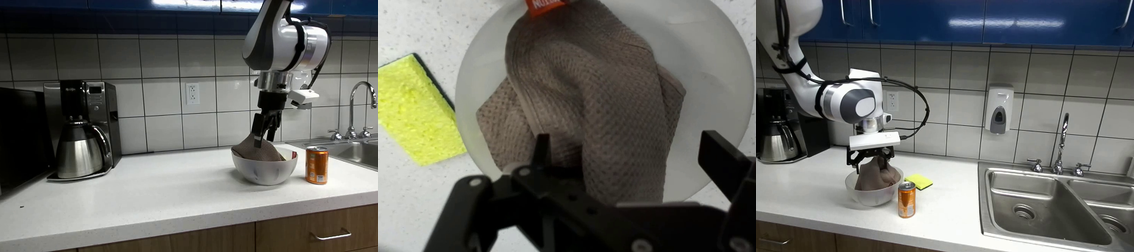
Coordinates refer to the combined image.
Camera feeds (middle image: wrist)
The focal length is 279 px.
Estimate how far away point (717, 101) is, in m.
0.190
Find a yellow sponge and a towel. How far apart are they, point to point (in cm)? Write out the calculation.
Yellow sponge: pixel (409, 110), depth ≈ 27.3 cm
Towel: pixel (608, 81), depth ≈ 16.6 cm
Gap across the image ≈ 18.2 cm
Depth gap = 27.3 − 16.6 = 10.7 cm
Straight-line distance = √(gap across the image² + depth gap²) = √(18.2² + 10.7²) = 21.1 cm
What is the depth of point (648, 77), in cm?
20.7
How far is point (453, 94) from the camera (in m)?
0.282
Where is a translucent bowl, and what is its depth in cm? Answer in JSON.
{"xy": [722, 66], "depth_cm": 17.6}
